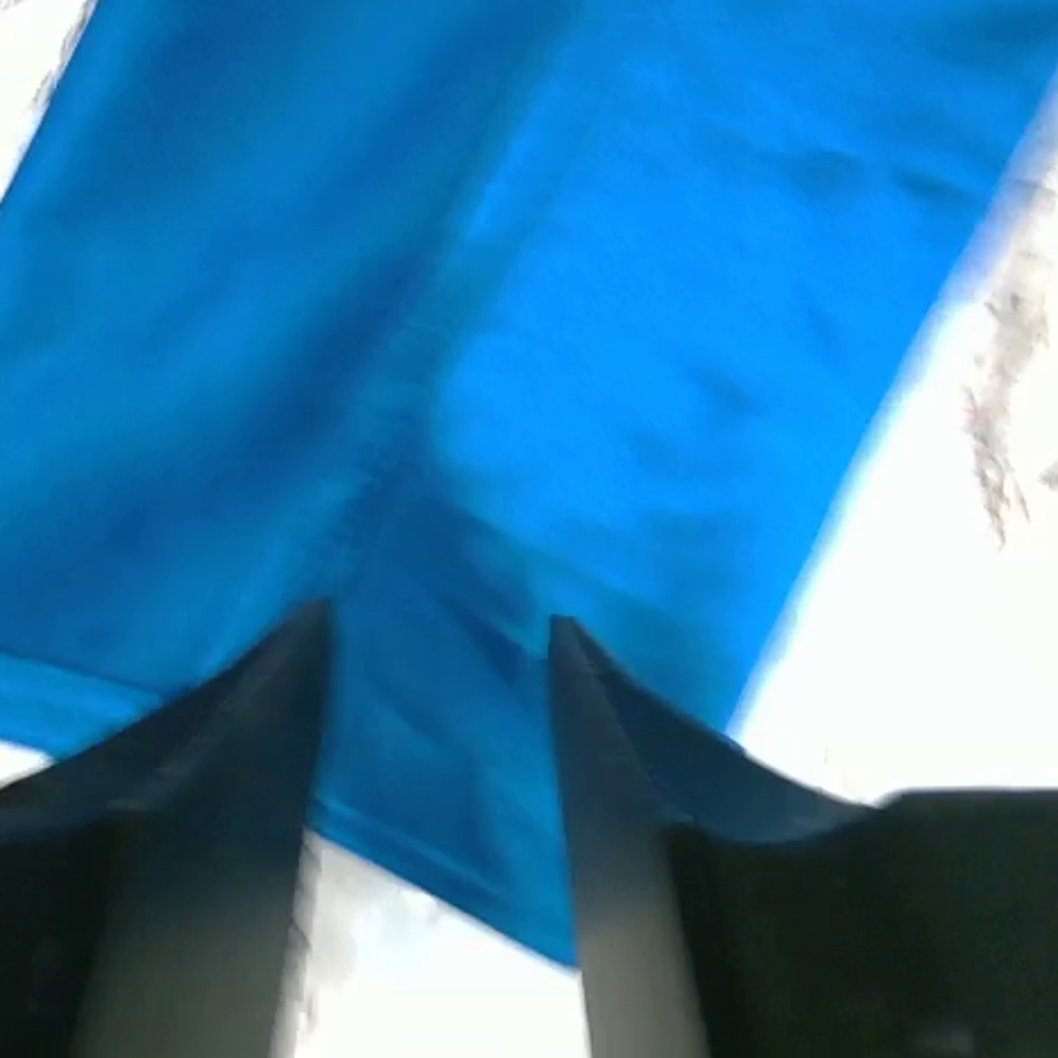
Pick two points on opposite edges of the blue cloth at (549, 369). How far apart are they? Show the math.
True size ≈ 15.6 cm
Edge pixels: (42, 125), (827, 504)
Size in pixels = √((827 - 42)² + (504 - 125)²) = 872 px
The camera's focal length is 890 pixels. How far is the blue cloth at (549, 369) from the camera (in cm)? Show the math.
Distance from the camera = focal length × true size / size in pixels = 890 × 15.6 / 872 = 15.9 cm
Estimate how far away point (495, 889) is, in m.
0.170
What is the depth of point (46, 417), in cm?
14.8
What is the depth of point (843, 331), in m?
0.166
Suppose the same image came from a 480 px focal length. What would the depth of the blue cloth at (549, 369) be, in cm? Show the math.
Distance from the camera = focal length × true size / size in pixels = 480 × 15.6 / 872 = 8.6 cm
